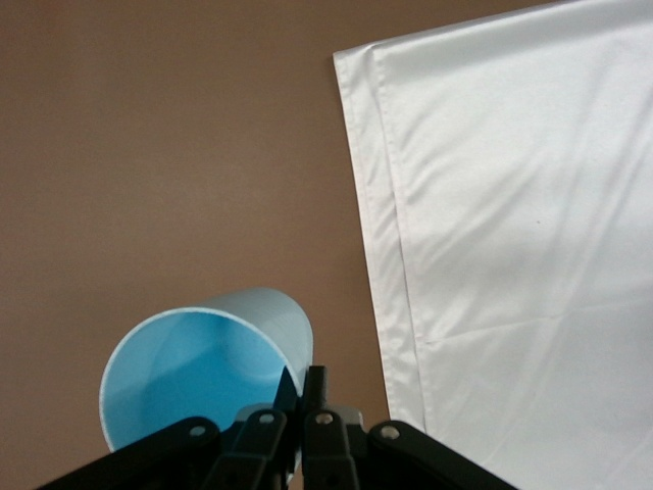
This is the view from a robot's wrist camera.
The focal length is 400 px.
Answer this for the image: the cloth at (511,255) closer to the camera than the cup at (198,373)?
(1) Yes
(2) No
(2) No
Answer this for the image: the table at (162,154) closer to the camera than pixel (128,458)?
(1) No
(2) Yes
(1) No
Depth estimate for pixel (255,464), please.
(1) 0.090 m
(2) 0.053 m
(1) 0.090 m
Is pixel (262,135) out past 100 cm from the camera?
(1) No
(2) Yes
(1) No
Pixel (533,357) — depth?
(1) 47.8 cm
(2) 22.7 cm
(1) 47.8 cm
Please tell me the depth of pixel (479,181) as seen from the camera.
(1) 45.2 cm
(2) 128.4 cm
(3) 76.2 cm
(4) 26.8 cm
(1) 45.2 cm
